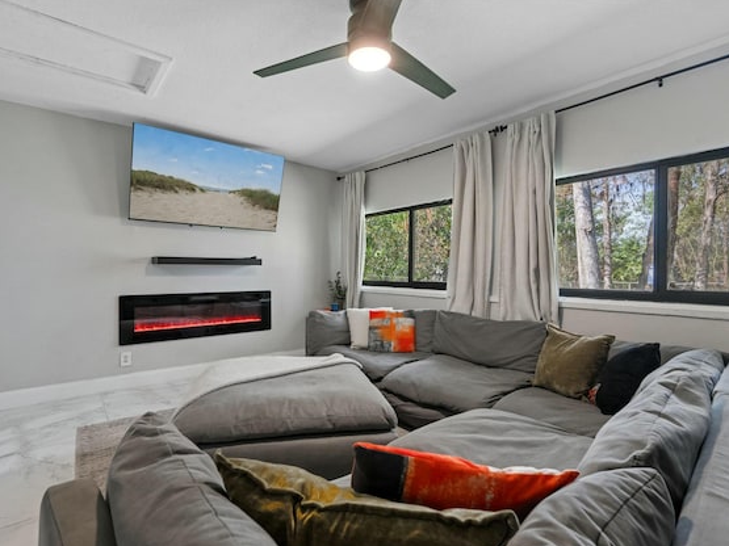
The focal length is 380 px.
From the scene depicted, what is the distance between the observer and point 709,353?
205 cm

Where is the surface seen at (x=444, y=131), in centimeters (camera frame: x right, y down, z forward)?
(78, -138, 374)

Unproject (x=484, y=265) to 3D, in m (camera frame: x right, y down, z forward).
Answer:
(1.05, -0.06, 3.38)

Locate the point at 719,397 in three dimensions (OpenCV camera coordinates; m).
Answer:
(1.23, 0.43, 1.37)

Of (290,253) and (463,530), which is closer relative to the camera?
(463,530)

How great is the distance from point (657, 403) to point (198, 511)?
126cm

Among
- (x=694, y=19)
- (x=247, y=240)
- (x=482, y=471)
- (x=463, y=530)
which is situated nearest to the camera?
(x=463, y=530)

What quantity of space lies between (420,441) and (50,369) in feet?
11.1

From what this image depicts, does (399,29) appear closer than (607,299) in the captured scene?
Yes

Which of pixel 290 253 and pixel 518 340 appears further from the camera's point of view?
pixel 290 253

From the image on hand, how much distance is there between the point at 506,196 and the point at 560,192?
413mm

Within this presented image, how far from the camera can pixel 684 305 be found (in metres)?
2.46

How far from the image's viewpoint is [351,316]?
3646mm

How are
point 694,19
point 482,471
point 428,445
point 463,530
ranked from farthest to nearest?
point 694,19 → point 428,445 → point 482,471 → point 463,530

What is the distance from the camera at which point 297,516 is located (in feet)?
2.22

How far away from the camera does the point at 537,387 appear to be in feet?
7.88

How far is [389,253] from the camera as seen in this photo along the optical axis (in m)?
4.64

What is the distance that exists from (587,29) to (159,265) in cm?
391

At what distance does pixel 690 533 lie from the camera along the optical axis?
69 cm

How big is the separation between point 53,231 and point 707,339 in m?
4.91

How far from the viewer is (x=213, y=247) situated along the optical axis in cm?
409

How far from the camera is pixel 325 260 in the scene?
5151 mm

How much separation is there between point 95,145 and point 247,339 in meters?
2.49
